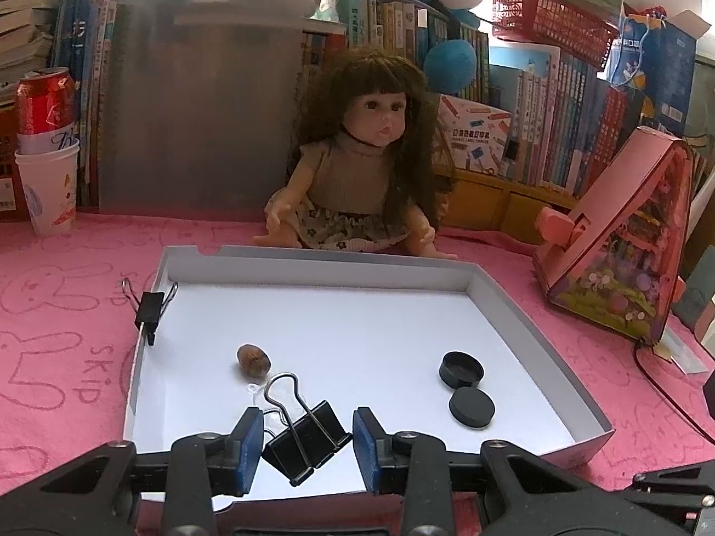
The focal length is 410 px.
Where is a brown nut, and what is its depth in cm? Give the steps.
Position in the image: (253, 360)
Endpoints: (238, 350), (268, 372)
Size in pixels = √((268 − 238)² + (372 − 350)²) = 37 px
Physical size ≈ 2.3 cm
Depth = focal length × physical size / size in pixels = 410 × 2.3 / 37 = 25.5 cm
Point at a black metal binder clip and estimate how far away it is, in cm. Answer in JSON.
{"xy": [311, 439], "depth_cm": 15.0}
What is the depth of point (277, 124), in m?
0.434
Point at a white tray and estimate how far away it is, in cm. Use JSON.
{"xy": [365, 330], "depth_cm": 32.2}
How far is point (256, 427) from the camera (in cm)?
12.7
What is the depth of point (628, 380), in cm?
32.6
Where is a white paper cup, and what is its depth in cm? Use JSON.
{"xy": [49, 174], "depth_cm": 33.9}
